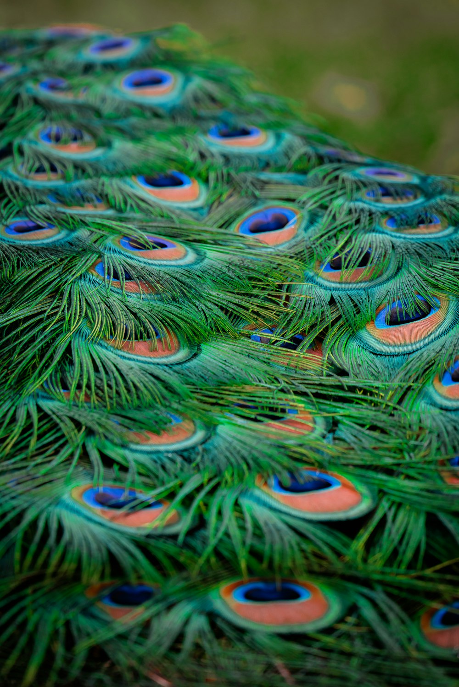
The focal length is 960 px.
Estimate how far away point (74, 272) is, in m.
0.32
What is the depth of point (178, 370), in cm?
29.0
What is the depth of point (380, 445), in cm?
27.0
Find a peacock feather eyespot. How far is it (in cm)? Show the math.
Pixel: (277, 605)
Opposite edges: (211, 598), (343, 609)
Apparent size = sqrt((343 - 211)^2 + (609 - 598)^2) = 132 px
Physical size ≈ 3.4 cm
Depth = focal length * physical size / apparent size = 960 * 3.4 / 132 = 24.7 cm
